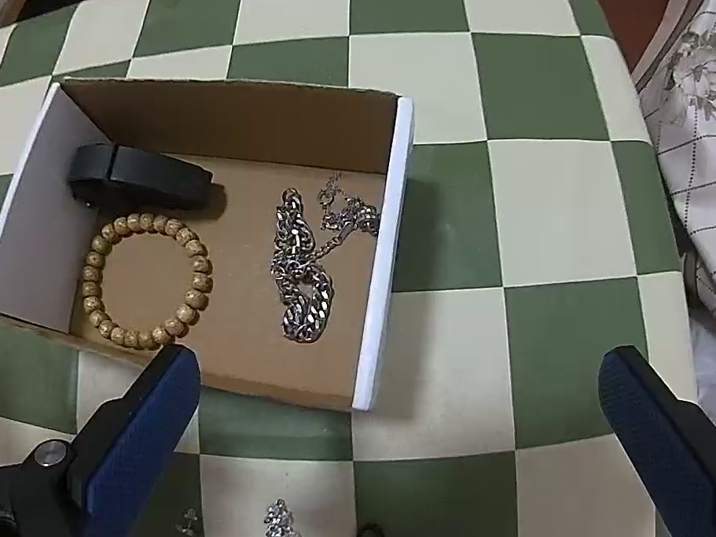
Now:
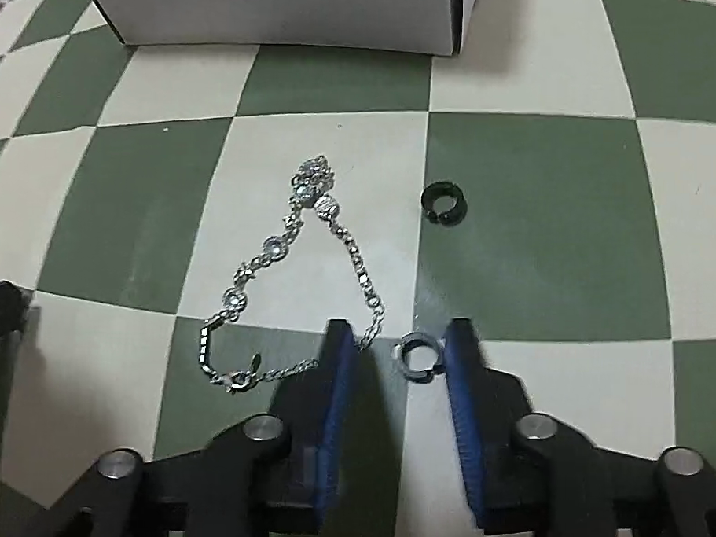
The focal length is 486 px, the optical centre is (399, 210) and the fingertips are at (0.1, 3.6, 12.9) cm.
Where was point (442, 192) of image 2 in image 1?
[368, 528]
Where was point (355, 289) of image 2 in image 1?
out of view
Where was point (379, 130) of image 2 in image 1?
[317, 476]
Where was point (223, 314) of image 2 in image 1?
out of view
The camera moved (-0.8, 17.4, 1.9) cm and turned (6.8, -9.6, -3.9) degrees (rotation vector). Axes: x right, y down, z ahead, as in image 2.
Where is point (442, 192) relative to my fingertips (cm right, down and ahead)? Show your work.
Match in image 1: (368, 528)
Lens distortion: too large to triangulate
Estimated depth ≈ 15.2 cm
Right of the camera = (x - centre x) × depth / focal length = (442 - 399) × 15.2 / 486 = 1.3 cm
Down from the camera = (y - centre y) × depth / focal length = (192 - 210) × 15.2 / 486 = -0.6 cm
From the fingertips = (right, down, depth) - fingertips = (1.3, -0.6, 15.2) - (0.1, 3.6, 12.9) = (1.2, -4.2, 2.3) cm
If I closed now, would that point be between the fingertips? no
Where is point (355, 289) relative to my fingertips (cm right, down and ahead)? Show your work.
Match in image 1: out of view, so can't triangulate
Estimated depth ≈ 14.1 cm
Right of the camera = (x - centre x) × depth / focal length = (355 - 399) × 14.1 / 486 = -1.3 cm
Down from the camera = (y - centre y) × depth / focal length = (289 - 210) × 14.1 / 486 = 2.3 cm
From the fingertips = (right, down, depth) - fingertips = (-1.3, 2.3, 14.1) - (0.1, 3.6, 12.9) = (-1.4, -1.3, 1.2) cm
If I closed now, would that point be between the fingertips? maybe
